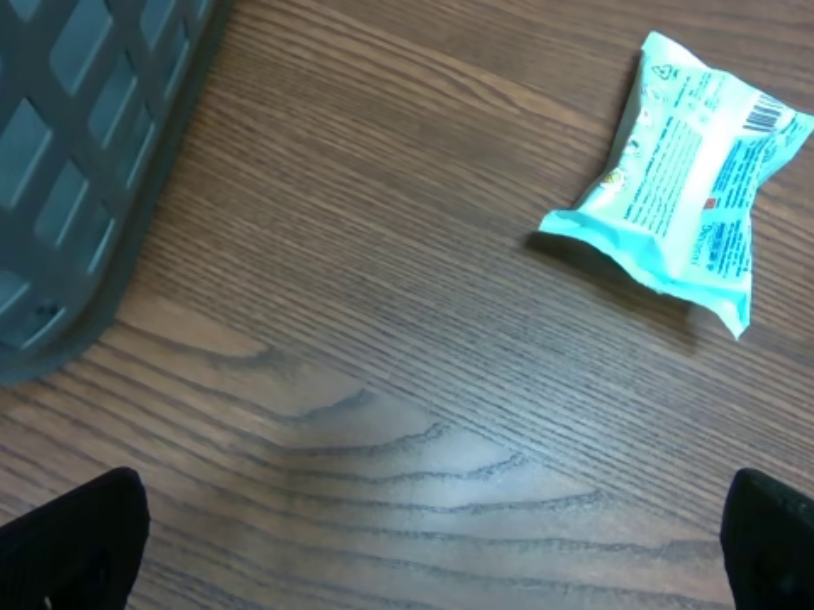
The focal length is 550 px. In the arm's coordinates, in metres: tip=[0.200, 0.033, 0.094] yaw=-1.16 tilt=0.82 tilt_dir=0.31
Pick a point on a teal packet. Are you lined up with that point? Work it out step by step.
Teal packet: pixel (708, 136)
Going straight down, the gripper lands at: (390, 505)
Offset right in the image ≈ 0.127 m
Offset up in the image ≈ 0.146 m
Image right, in the arm's axes = (cos(yaw), sin(yaw)) = (cos(-1.16), sin(-1.16)) = (0.399, -0.917)
Image up, in the arm's axes = (-sin(yaw), cos(yaw)) = (0.917, 0.399)
Move = offset right × image right + offset up × image up = 0.127 × (0.399, -0.917) + 0.146 × (0.917, 0.399) = (0.185, -0.058) m
Goal = tip + move = (0.200, 0.033) + (0.185, -0.058) = (0.385, -0.025) m
Length of the move = √(0.185² + (-0.058)²) = 0.194 m
Lined up (within 0.02 m)? 0.194 ≥ 0.02, so no
